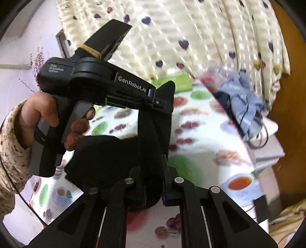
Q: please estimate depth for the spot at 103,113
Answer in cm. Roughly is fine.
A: ~57 cm.
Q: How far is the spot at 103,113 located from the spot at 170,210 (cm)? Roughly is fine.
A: ~54 cm.
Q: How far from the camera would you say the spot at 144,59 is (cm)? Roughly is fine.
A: ~57 cm.
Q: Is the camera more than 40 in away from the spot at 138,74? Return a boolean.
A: False
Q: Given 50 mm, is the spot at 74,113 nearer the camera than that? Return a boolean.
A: False
